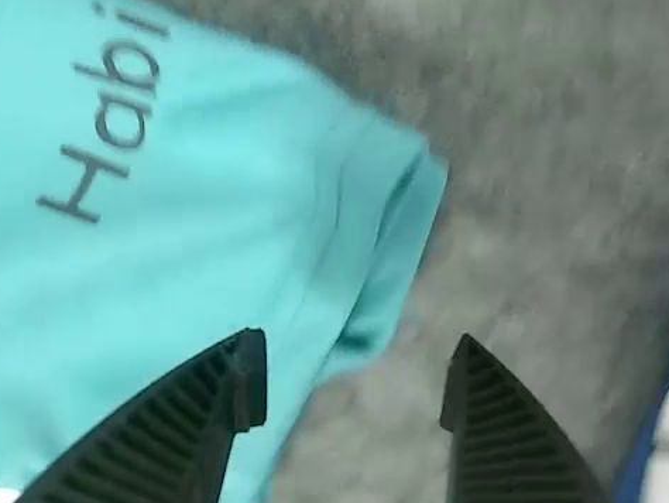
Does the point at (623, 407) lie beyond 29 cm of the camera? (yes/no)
no
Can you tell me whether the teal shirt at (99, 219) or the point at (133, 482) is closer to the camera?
The closer one is the point at (133, 482).
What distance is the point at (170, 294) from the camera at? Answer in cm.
I'd say 17.4 cm.
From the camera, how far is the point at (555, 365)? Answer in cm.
Approximately 19.2 cm.
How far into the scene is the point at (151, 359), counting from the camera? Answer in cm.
It's roughly 17.9 cm from the lens.
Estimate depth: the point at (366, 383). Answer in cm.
Depth: 19.4 cm.
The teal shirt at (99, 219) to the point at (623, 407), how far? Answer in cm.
roughly 16.3 cm
